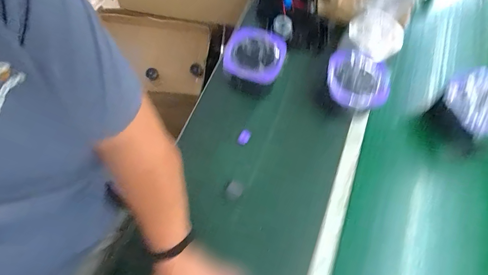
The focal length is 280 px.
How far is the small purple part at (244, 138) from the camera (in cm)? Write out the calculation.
Edge pixels: (247, 130), (240, 144)
Physical size ≈ 4.2 cm
Size in pixels = sqrt((247 - 240)^2 + (144 - 130)^2) = 16 px
Depth = focal length * physical size / size in pixels = 280 * 4.2 / 16 = 73.5 cm
